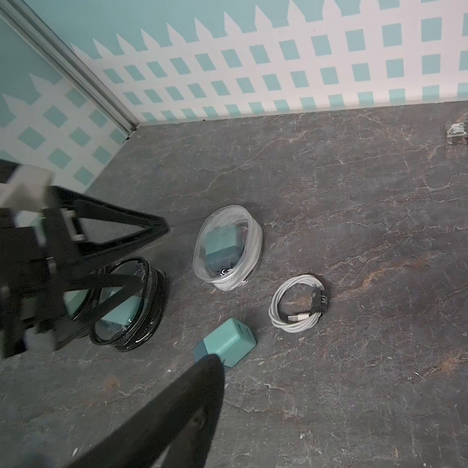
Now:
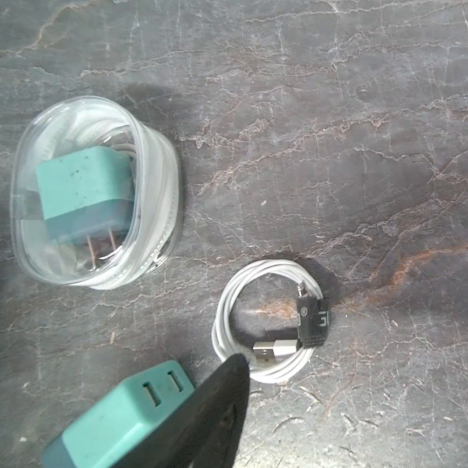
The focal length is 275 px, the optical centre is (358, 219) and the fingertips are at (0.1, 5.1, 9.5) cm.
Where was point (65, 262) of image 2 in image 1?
[208, 275]
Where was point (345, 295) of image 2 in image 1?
[337, 293]
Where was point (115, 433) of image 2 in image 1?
[226, 338]
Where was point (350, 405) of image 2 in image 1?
[336, 351]
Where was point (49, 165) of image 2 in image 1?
[212, 233]
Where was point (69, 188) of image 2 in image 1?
[218, 242]
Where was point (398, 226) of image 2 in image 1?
[366, 257]
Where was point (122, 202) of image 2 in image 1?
[238, 247]
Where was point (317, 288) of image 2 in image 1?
[322, 286]
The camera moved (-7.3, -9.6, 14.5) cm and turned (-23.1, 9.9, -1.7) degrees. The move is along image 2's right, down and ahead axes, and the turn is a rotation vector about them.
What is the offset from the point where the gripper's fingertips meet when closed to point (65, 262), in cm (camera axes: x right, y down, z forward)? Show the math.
In image 1: (208, 275)
Lens distortion: small
With the camera's turn undone = (208, 275) rotated by (23.1, -9.9, 1.7) degrees = (138, 156)
Shift in y = 156 - 262 = -106 px
Pixels from centre = 156 - 219 = -63 px
Depth = (focal length × move down - pixels from centre × move ahead) / shift = (275 × (-9.6) - (-63) × 14.5) / (-106) = (-2640 - (-913.5)) / (-106) = -1726.5 / (-106) = 16.3 cm
Right of the camera ≈ -17.4 cm
Down from the camera ≈ 2.4 cm
From the fingertips = (right, down, depth) - fingertips = (-17.4, 2.4, 16.3) - (0.1, 5.1, 9.5) = (-17.5, -2.7, 6.8) cm
Between the fingers? no
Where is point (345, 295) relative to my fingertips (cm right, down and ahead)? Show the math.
In image 1: (337, 293)
Lens distortion: small
With the camera's turn undone = (337, 293) rotated by (23.1, -9.9, 1.7) degrees = (288, 179)
Shift in y = 179 - 295 = -116 px
Pixels from centre = 179 - 219 = -40 px
Depth = (focal length × move down - pixels from centre × move ahead) / shift = (275 × (-9.6) - (-40) × 14.5) / (-116) = (-2640 - (-580)) / (-116) = -2060 / (-116) = 17.8 cm
Right of the camera ≈ -0.8 cm
Down from the camera ≈ 4.6 cm
From the fingertips = (right, down, depth) - fingertips = (-0.8, 4.6, 17.8) - (0.1, 5.1, 9.5) = (-0.9, -0.5, 8.3) cm
Between the fingers? no
